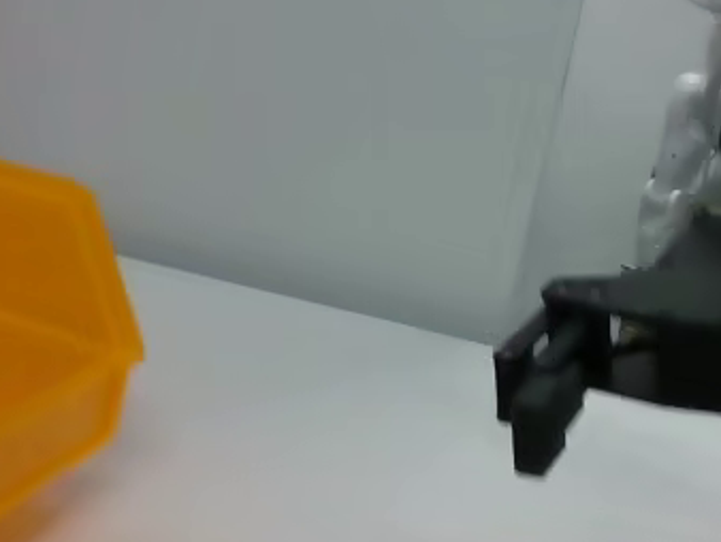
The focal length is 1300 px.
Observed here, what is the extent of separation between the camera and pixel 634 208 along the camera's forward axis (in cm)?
256.4

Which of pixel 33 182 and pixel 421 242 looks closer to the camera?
pixel 33 182

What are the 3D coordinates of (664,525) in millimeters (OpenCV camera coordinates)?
(139, 117, 611)

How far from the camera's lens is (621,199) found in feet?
8.405

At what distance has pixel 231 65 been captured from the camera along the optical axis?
0.845m

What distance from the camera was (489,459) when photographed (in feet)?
2.109

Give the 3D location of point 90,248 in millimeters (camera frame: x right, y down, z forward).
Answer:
(-106, -9, 508)

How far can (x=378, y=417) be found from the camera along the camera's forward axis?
2.199ft

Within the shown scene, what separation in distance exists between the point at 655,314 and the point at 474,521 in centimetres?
19.5

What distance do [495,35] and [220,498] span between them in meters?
0.388

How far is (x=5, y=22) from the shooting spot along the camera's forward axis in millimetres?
865

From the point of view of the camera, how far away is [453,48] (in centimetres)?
81.9

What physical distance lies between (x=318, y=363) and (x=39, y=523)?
25.5 centimetres

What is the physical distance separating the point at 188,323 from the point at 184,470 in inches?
7.78

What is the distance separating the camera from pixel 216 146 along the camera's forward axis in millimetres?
859

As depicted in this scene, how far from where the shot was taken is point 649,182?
93.08 inches

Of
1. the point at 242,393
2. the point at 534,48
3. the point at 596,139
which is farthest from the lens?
the point at 596,139

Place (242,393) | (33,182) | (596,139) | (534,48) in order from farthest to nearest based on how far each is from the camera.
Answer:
(596,139) → (534,48) → (242,393) → (33,182)

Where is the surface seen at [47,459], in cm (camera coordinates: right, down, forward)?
(-11.1, 6.7, 46.7)

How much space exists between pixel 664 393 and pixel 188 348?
0.349 meters

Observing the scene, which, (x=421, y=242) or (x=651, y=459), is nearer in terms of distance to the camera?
(x=651, y=459)

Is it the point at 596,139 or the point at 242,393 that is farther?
the point at 596,139

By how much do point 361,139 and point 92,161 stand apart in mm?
186
